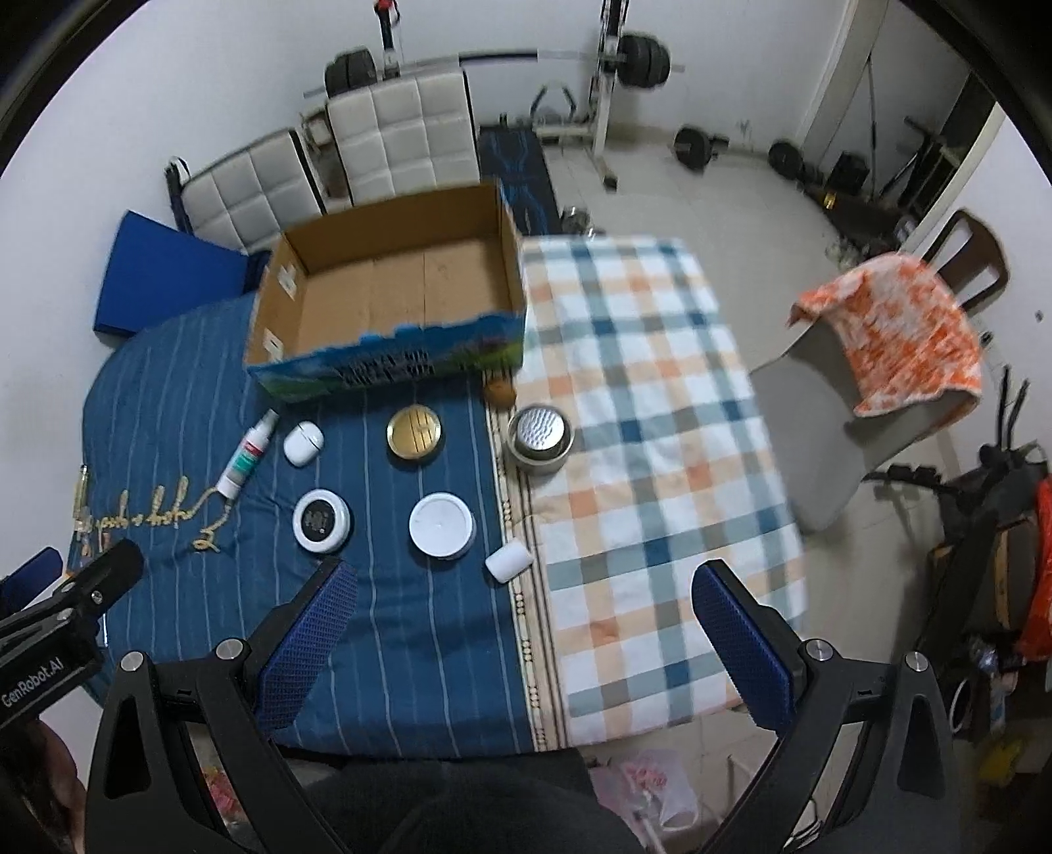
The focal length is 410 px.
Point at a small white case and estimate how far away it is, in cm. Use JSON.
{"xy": [508, 560], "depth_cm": 39.8}
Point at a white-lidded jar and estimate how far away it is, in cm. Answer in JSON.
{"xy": [441, 526], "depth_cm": 40.1}
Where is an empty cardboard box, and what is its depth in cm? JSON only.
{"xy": [395, 290], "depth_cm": 53.7}
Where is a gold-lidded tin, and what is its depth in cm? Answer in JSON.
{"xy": [415, 429], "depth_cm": 44.4}
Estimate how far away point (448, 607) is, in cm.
39.9
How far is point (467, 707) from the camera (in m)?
0.361
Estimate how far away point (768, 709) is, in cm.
6.2
